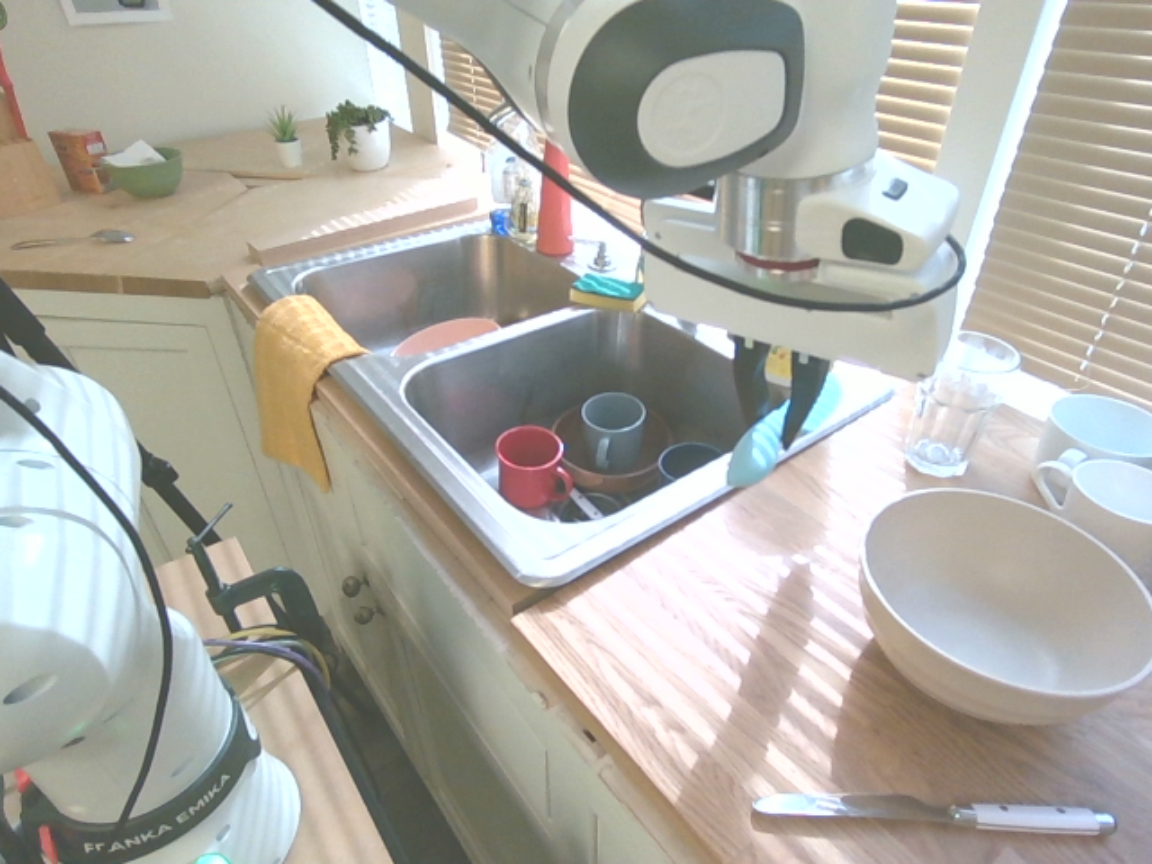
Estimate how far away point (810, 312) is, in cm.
42.7
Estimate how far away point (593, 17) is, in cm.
29.1
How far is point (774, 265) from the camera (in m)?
0.407
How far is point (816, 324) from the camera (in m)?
0.430
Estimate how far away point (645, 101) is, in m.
0.293
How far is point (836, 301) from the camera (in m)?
0.412
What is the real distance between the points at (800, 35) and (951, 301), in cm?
16.5
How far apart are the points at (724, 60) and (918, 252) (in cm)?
14.0
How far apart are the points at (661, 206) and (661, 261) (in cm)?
3.6
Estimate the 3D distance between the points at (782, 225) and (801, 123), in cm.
5.4
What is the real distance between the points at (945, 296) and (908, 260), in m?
0.035
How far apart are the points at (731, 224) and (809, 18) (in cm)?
11.0
